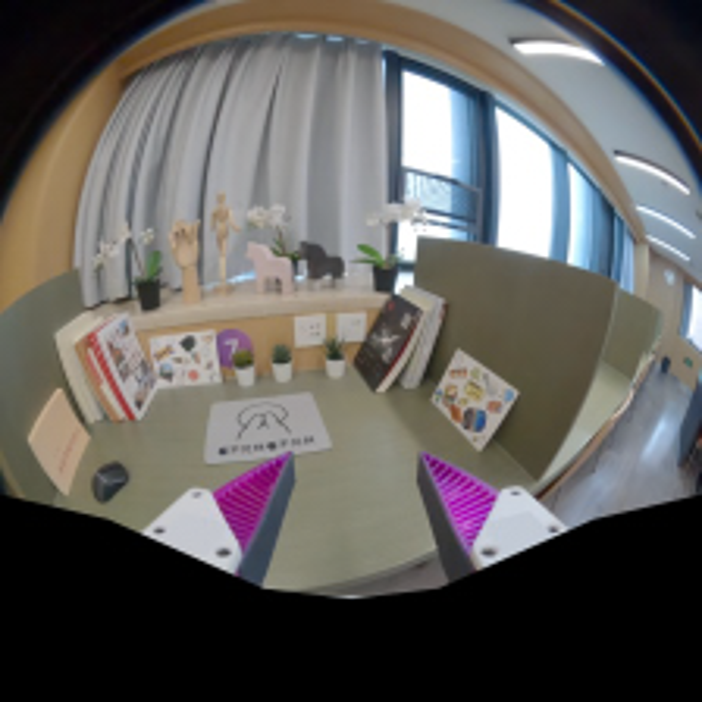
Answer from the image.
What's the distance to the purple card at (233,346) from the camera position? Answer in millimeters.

I'd estimate 689 millimeters.

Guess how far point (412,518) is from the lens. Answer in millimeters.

It's roughly 360 millimeters from the lens.

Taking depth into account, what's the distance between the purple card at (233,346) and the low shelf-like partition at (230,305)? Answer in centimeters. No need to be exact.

11 centimeters or so.

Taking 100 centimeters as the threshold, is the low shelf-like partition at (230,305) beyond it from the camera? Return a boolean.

False

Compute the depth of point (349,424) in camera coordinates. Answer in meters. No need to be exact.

Around 0.57 meters.

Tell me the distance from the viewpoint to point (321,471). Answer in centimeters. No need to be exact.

It's about 45 centimeters away.

